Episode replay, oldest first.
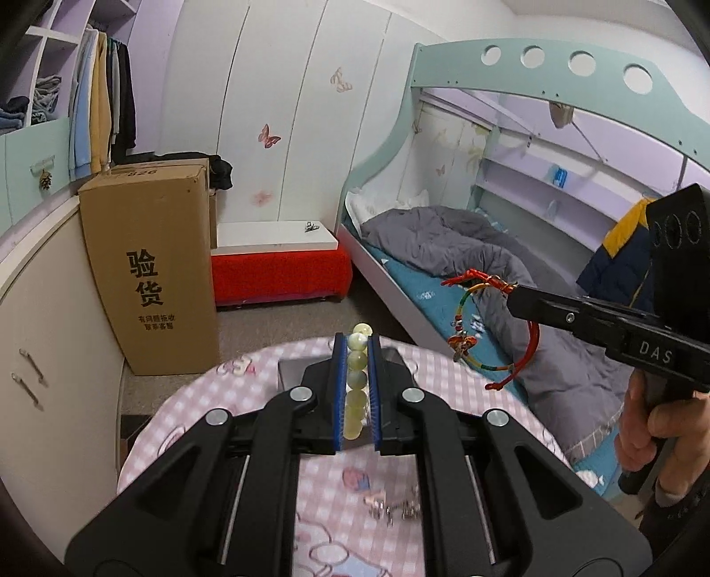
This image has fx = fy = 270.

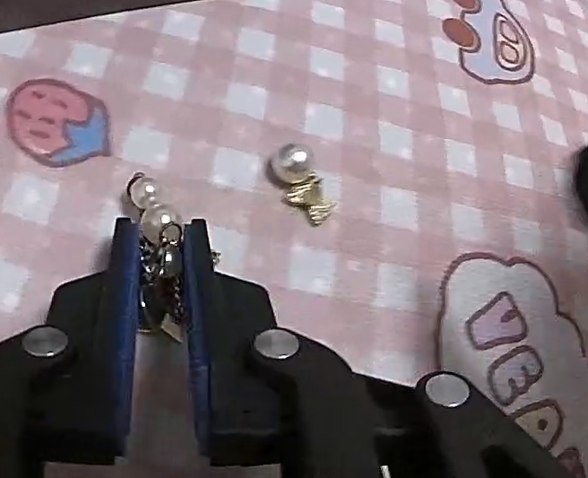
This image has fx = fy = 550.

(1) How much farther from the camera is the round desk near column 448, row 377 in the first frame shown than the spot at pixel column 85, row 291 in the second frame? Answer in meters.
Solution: 0.28 meters
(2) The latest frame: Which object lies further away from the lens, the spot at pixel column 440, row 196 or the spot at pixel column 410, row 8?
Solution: the spot at pixel column 410, row 8
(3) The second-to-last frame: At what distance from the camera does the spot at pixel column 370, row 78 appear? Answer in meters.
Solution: 1.30 meters
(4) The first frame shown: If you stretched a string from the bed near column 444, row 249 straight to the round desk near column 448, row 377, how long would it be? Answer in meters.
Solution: 1.00 meters
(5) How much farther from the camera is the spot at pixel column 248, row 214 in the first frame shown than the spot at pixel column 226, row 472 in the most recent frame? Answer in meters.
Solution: 1.35 meters
